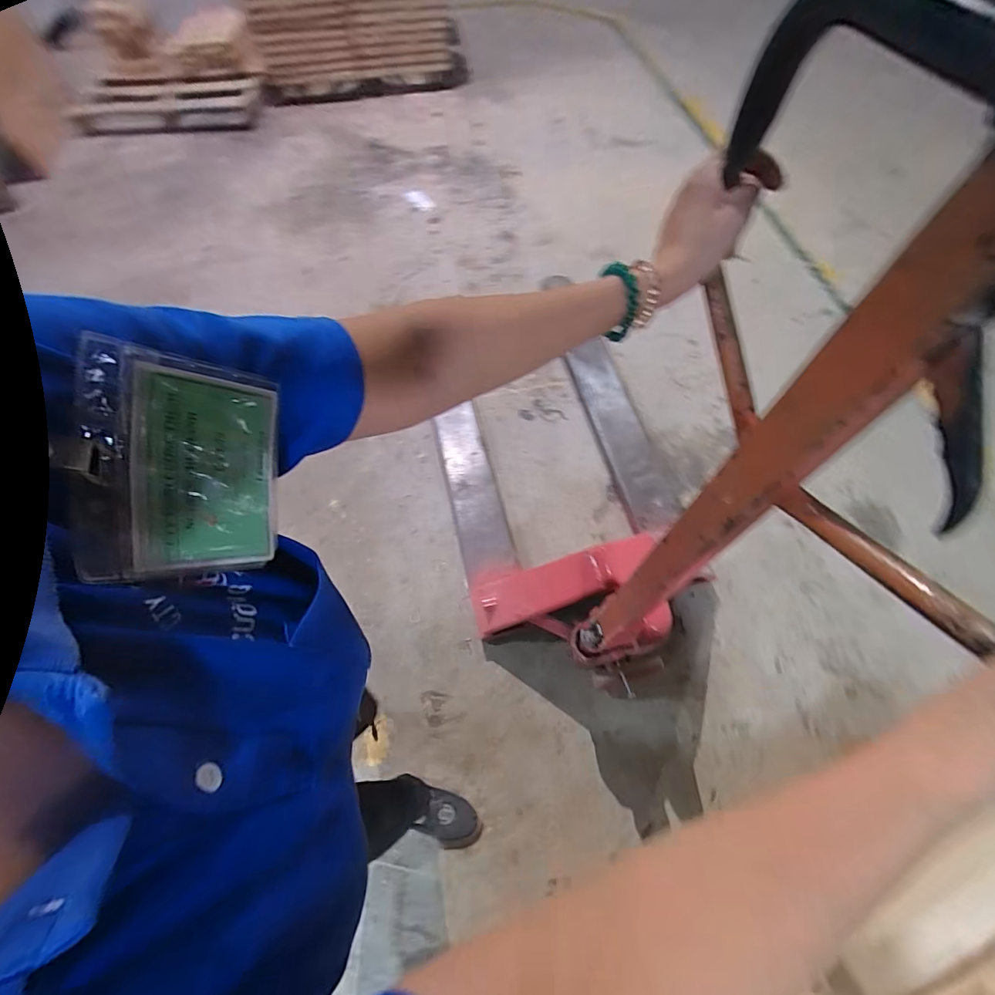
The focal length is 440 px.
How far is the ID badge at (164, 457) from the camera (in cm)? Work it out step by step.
Opposite edges: (107, 336), (107, 583)
Actual span ≈ 11.4 cm
Apparent span = 583 - 336 = 247 px
Depth = focal length · actual span / apparent span = 440 · 11.4 / 247 = 20.3 cm
